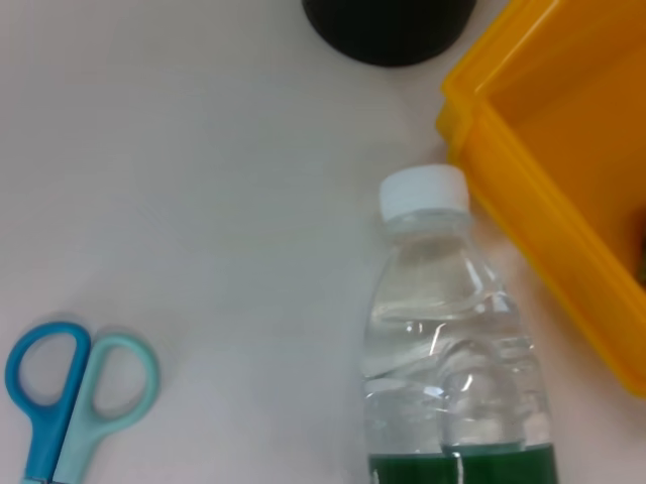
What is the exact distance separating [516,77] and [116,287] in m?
0.17

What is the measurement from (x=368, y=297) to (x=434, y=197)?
50 millimetres

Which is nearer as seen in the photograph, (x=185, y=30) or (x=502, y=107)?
(x=502, y=107)

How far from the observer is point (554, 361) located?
0.25 metres

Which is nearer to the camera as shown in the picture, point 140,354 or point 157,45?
point 140,354

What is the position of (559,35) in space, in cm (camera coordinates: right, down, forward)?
(7.9, -7.1, 21.1)

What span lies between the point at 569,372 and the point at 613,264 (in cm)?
6.9

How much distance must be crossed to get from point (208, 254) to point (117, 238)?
36mm

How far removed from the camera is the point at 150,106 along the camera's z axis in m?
0.26

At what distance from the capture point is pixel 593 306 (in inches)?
8.32

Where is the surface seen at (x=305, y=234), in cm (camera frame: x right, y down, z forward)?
(-1.0, -0.4, 25.2)

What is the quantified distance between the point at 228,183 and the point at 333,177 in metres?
0.04

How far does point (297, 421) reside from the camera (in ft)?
0.76

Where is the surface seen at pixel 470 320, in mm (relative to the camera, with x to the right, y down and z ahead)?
(49, 26, 212)

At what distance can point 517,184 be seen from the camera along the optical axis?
208mm

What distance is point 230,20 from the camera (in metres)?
0.28

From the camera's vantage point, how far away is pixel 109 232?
245mm

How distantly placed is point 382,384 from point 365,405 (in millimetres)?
13

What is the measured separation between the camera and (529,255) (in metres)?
0.23

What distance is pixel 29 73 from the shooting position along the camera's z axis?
26.2cm
